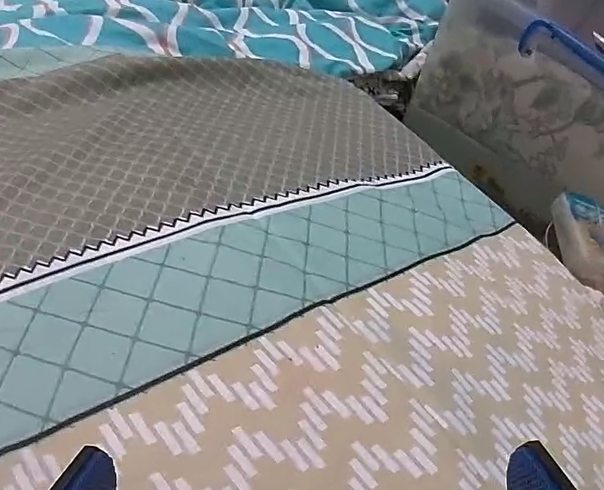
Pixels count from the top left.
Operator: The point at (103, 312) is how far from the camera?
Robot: 9.1 inches.
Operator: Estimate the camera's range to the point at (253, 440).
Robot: 8.0 inches.
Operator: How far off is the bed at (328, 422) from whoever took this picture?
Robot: 8.7 inches.
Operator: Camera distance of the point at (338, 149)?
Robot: 17.1 inches.
